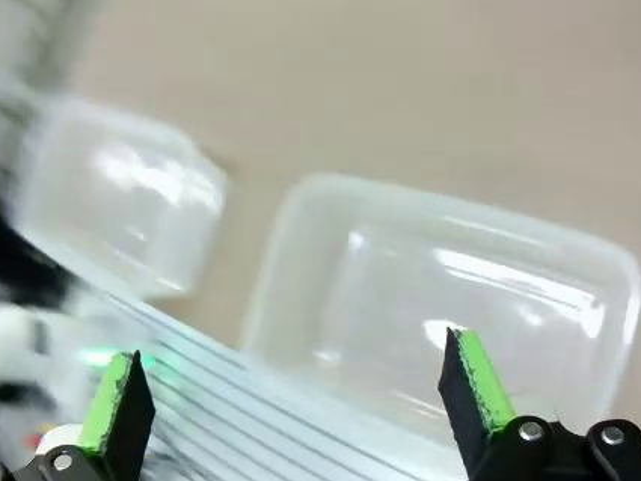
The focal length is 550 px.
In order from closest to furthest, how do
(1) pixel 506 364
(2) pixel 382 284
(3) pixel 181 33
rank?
(1) pixel 506 364 < (2) pixel 382 284 < (3) pixel 181 33

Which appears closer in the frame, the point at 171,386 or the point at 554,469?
the point at 554,469

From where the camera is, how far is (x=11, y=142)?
2398 mm

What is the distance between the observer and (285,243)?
1.682 ft

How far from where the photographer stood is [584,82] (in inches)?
19.50

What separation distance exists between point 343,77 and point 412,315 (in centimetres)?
29.1

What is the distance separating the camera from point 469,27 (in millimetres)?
567

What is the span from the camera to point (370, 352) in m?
0.555

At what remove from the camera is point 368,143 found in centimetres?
60.0

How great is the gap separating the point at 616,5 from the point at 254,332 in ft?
1.670

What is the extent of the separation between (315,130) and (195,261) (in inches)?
8.90

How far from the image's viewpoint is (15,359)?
2.341ft

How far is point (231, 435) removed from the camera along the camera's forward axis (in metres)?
0.782

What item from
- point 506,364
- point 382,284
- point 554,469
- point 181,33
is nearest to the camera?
point 554,469

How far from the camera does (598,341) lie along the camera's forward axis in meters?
0.449

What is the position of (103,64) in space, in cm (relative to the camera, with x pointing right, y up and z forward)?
(-38.1, 31.3, 87.9)

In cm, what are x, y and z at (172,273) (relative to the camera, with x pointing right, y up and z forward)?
(-19.4, -4.4, 70.1)

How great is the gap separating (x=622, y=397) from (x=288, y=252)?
343mm

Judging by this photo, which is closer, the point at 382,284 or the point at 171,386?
the point at 382,284

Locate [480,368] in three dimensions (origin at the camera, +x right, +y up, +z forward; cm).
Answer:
(3.9, -3.1, 12.8)

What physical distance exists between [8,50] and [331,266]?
8.247 feet

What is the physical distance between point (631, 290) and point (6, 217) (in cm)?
198.8

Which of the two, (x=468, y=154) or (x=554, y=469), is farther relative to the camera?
(x=468, y=154)
